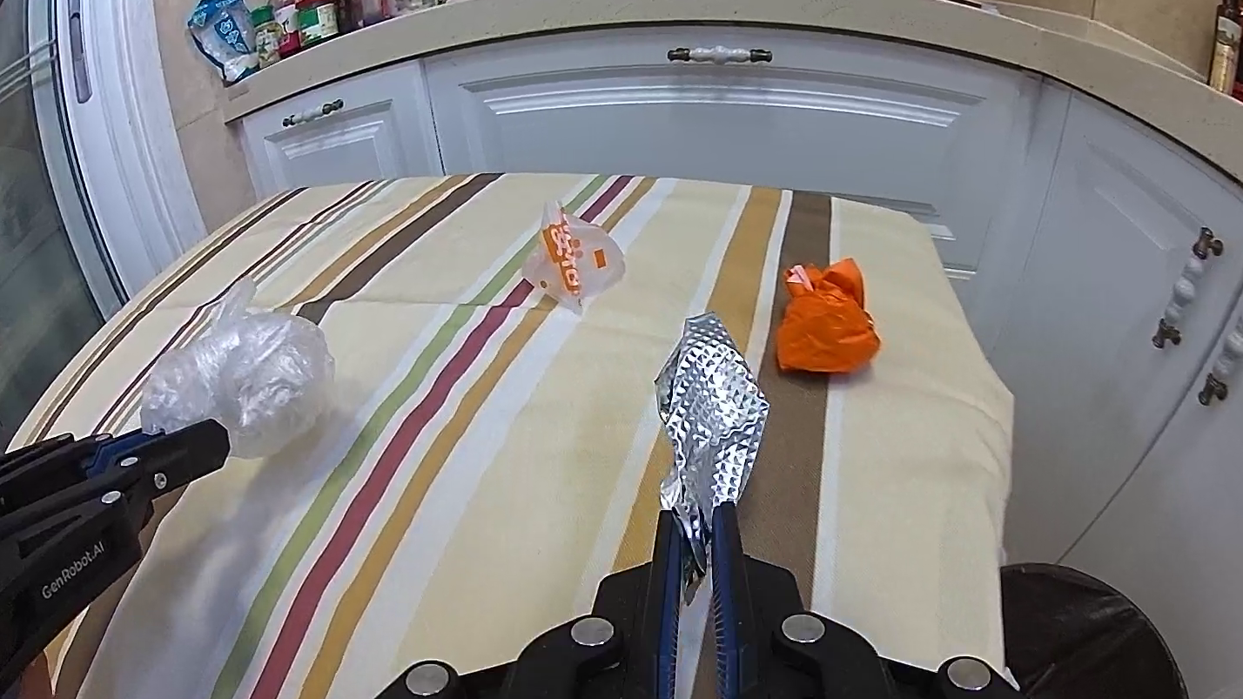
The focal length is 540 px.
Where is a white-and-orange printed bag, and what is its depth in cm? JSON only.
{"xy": [572, 263], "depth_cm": 25.4}
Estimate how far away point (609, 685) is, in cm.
6.7
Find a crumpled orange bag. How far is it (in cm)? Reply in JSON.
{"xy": [826, 331], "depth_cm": 20.3}
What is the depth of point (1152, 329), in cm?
36.0
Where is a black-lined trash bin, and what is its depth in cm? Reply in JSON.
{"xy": [1098, 680], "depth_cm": 29.9}
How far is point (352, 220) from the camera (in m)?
0.386
